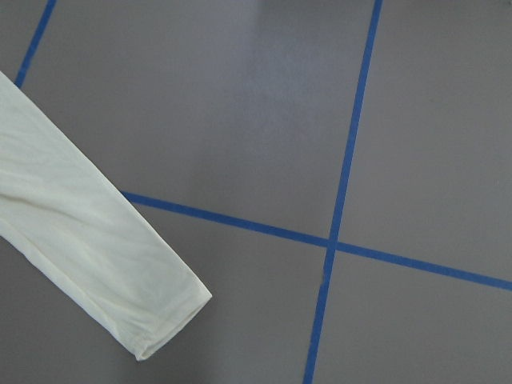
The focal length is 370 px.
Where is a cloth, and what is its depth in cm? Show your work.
Position in the image: (65, 216)
Endpoints: (28, 260), (109, 182)
Apparent size = √((109 − 28)² + (260 − 182)²) = 112 px
Real size ≈ 11.7 cm
Distance = focal length × real size ÷ apparent size = 370 × 11.7 ÷ 112 = 38.7 cm
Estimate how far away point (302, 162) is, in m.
0.440
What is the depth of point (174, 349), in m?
0.390
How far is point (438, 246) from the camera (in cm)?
43.2
